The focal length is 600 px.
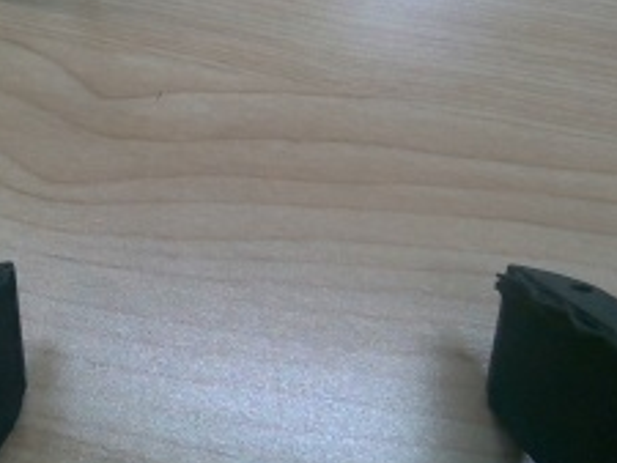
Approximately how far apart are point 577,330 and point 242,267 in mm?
58

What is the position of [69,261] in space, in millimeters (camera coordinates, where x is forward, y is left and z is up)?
(109, 46, -6)

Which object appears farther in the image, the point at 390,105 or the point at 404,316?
the point at 390,105

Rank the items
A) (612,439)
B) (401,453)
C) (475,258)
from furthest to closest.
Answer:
(475,258)
(401,453)
(612,439)

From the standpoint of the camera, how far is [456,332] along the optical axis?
0.114m

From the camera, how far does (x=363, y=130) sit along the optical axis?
13.7 cm

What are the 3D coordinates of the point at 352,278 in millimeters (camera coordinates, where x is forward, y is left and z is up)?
(117, -8, -9)

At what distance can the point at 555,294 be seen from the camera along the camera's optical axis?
3.28 inches

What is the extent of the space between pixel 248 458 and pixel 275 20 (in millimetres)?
106

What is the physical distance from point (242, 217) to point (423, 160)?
4.2 cm

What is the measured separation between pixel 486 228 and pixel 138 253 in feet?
0.230

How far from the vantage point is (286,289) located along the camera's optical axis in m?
0.114

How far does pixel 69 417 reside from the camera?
0.309 feet

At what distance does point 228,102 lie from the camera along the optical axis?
0.136 m

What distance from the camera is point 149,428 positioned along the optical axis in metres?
0.096

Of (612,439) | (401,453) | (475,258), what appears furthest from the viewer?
(475,258)

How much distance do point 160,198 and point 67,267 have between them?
24 millimetres

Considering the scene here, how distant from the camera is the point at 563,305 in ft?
0.266

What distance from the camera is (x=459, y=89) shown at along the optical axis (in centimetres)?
14.8

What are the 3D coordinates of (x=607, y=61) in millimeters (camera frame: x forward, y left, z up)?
(160, -71, 41)

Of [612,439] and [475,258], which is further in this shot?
[475,258]

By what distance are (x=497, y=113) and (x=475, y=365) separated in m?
0.062

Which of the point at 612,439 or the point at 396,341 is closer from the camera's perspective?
the point at 612,439
